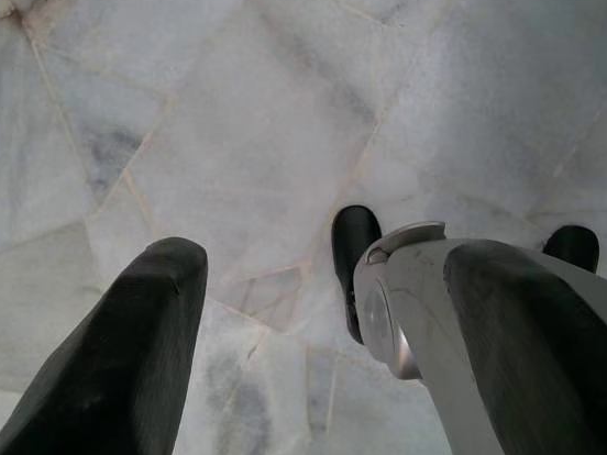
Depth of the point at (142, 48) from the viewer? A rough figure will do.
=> Roughly 617 mm.
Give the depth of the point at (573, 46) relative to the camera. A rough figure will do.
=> 593 mm or so.
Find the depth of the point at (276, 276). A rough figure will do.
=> 632 mm.
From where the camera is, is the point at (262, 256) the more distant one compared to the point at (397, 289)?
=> yes
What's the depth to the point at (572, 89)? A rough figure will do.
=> Looks like 597 mm.
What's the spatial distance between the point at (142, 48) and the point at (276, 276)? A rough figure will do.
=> Around 372 mm, point to point.
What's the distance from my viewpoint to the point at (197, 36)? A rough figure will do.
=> The depth is 612 mm.
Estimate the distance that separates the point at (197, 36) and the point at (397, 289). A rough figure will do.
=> That's roughly 489 mm.
